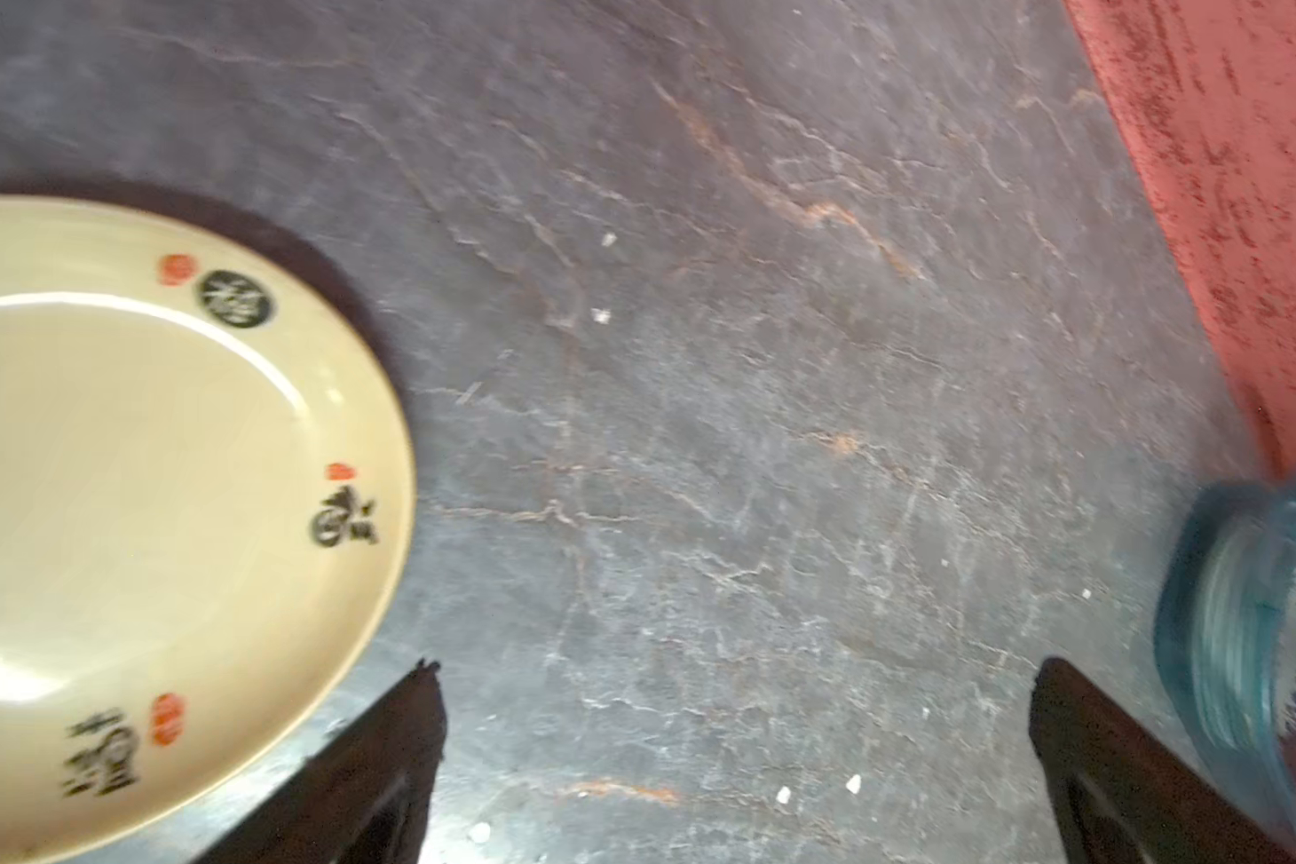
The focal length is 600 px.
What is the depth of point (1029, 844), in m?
0.408
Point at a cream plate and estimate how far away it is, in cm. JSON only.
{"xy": [155, 456], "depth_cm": 16.4}
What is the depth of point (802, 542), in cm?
29.9
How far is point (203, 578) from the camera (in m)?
0.171
